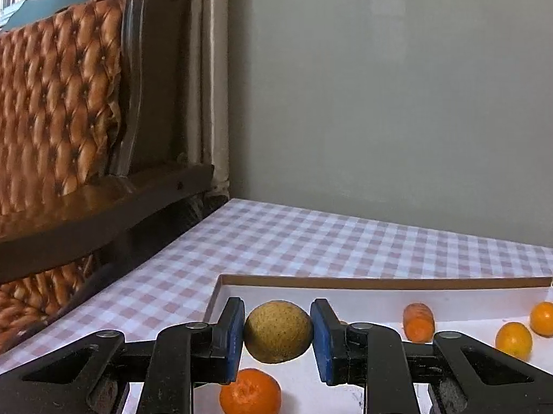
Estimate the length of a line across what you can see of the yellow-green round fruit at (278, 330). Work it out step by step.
True span ≈ 2.2 cm
Edge pixels: (278, 300), (278, 362)
Span in the image = 362 - 300 = 62 px
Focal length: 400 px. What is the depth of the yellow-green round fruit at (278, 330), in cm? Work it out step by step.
Distance from the camera = focal length * true span / span in the image = 400 * 2.2 / 62 = 14.2 cm
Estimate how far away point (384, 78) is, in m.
0.567
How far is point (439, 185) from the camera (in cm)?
58.1
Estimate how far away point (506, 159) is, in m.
0.527
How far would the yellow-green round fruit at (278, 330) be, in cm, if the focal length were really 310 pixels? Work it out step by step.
Distance from the camera = focal length * true span / span in the image = 310 * 2.2 / 62 = 11.0 cm
